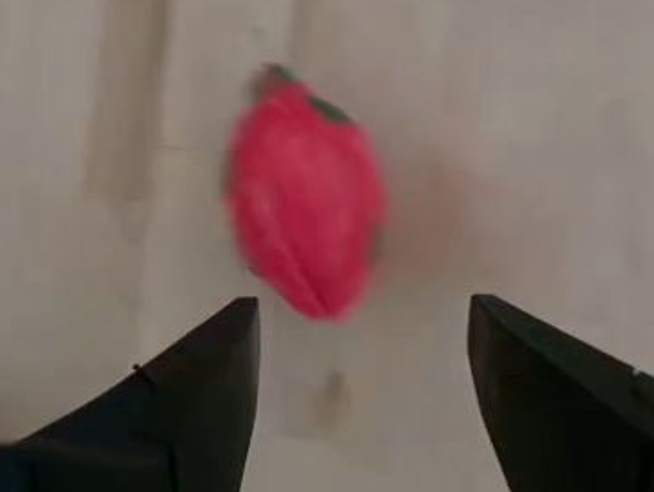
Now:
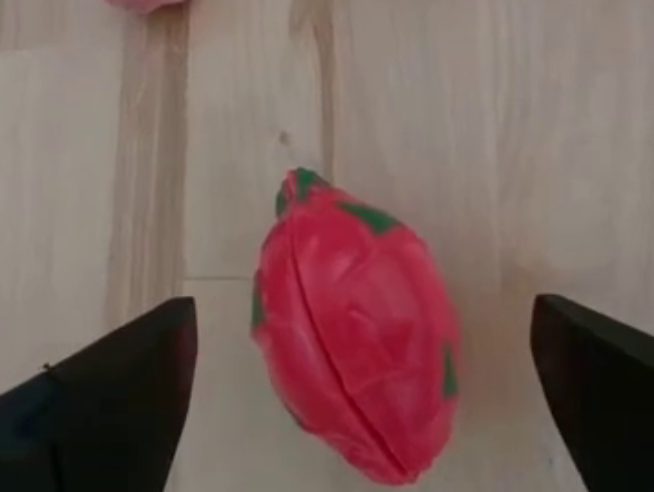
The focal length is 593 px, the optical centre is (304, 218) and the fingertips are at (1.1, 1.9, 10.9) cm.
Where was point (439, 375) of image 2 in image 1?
[365, 242]
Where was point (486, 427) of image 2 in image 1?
[397, 288]
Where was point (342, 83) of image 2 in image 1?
out of view
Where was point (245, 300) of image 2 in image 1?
[215, 170]
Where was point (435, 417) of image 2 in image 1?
[357, 272]
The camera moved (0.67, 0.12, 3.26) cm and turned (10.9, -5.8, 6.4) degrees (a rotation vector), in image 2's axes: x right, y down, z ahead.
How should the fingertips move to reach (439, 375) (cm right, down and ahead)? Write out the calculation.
In image 1: (365, 242)
Lens distortion: small
Corrected for the turn = (365, 242) rotated by (-10.9, 5.8, -6.4) degrees = (438, 348)
Shift in y = 348 − 375 = -27 px
Pixels from centre = 348 − 218 = 130 px
Depth = (focal length × move down − pixels from centre × move ahead) ÷ shift = (593 × 0.12 − 130 × 3.26) ÷ (-27) = (71.16 − 423.8) ÷ (-27) = -352.64 ÷ (-27) = 13.1 cm
Right of the camera = (x − centre x) × depth ÷ focal length = (439 − 304) × 13.1 ÷ 593 = 3.0 cm
Down from the camera = (y − centre y) × depth ÷ focal length = (375 − 218) × 13.1 ÷ 593 = 3.5 cm
From the fingertips = (right, down, depth) − fingertips = (3.0, 3.5, 13.1) − (1.1, 1.9, 10.9) = (1.9, 1.6, 2.2) cm
Between the fingers? no
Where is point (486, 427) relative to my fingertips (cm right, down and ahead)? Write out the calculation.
In image 1: (397, 288)
Lens distortion: small
Corrected for the turn = (397, 288) rotated by (-10.9, 5.8, -6.4) degrees = (479, 394)
Shift in y = 394 − 427 = -33 px
Pixels from centre = 394 − 218 = 176 px
Depth = (focal length × move down − pixels from centre × move ahead) ÷ shift = (593 × 0.12 − 176 × 3.26) ÷ (-33) = (71.16 − 573.76) ÷ (-33) = -502.6 ÷ (-33) = 15.2 cm
Right of the camera = (x − centre x) × depth ÷ focal length = (486 − 304) × 15.2 ÷ 593 = 4.7 cm
Down from the camera = (y − centre y) × depth ÷ focal length = (427 − 218) × 15.2 ÷ 593 = 5.4 cm
From the fingertips = (right, down, depth) − fingertips = (4.7, 5.4, 15.2) − (1.1, 1.9, 10.9) = (3.6, 3.5, 4.3) cm
Between the fingers? no
